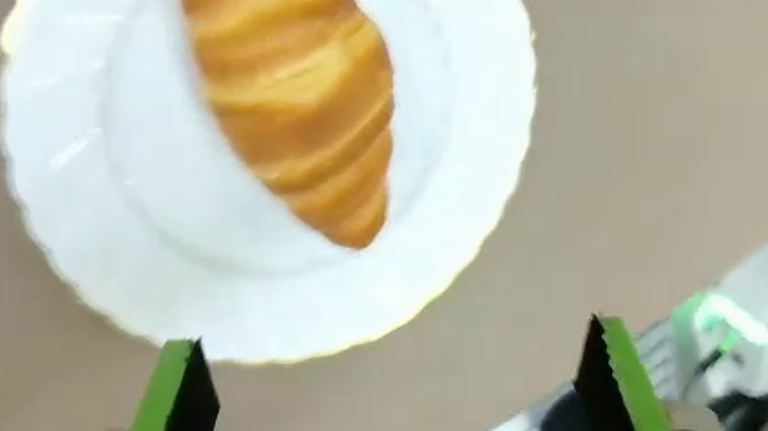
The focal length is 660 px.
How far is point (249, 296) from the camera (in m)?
0.28
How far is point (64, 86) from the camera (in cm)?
22.6
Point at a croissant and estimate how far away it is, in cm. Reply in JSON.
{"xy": [285, 69], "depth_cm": 22.1}
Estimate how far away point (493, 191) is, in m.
0.30
